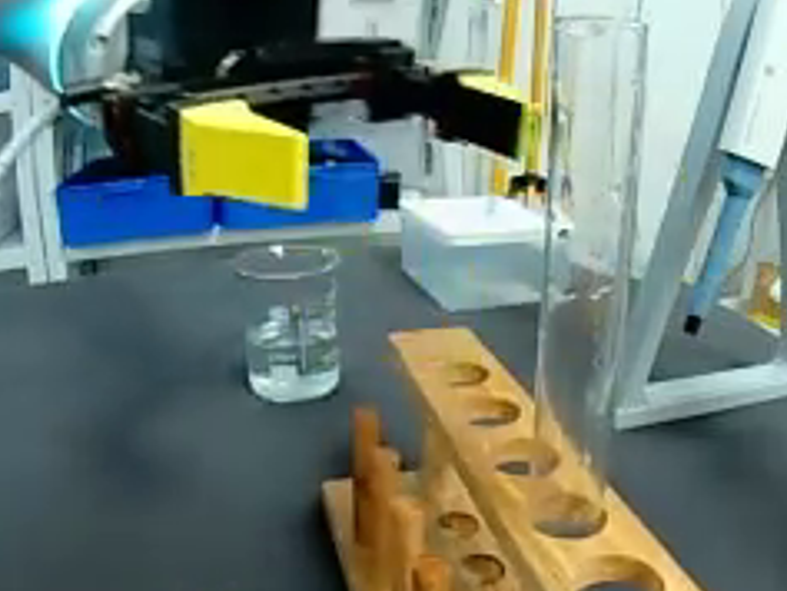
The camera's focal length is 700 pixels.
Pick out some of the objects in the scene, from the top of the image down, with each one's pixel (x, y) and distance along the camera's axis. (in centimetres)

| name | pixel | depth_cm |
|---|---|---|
| blue plastic bin | [343, 177] | 169.3 |
| blue plastic bin | [97, 207] | 151.1 |
| white storage bin | [469, 253] | 54.7 |
| glass beaker | [293, 343] | 40.0 |

